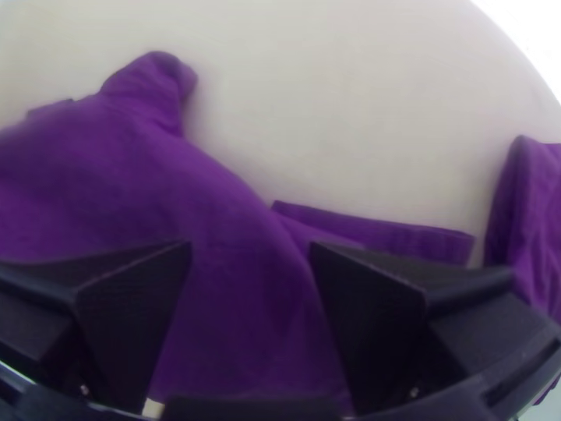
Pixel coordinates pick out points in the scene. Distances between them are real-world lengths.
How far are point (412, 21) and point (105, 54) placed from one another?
0.941ft

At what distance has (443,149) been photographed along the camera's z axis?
17.9cm

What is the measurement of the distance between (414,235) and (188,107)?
7.29 inches

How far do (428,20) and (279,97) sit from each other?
0.164 metres

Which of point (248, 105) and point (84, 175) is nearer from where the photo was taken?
point (84, 175)

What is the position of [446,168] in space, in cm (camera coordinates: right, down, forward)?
(13.1, -2.8, 18.0)

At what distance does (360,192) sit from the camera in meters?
0.184

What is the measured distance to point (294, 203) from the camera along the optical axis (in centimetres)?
18.5

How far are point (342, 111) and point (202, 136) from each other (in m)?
0.104

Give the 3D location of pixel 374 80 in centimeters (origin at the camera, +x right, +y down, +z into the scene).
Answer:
(7.3, -9.5, 17.6)

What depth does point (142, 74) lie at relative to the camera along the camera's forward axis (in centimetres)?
14.0

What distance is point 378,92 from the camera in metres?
0.177

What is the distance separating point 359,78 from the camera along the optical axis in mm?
177

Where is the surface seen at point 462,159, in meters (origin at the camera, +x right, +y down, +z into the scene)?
(0.150, -0.036, 0.179)

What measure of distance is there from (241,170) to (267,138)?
0.029m

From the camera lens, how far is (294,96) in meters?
0.180

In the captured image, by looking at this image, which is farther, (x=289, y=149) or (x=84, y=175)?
(x=289, y=149)

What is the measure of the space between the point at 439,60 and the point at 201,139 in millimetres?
210

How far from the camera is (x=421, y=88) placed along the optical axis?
17.5 cm

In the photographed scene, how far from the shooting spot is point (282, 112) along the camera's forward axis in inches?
7.12

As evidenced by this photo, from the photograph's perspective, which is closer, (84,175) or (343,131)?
(84,175)
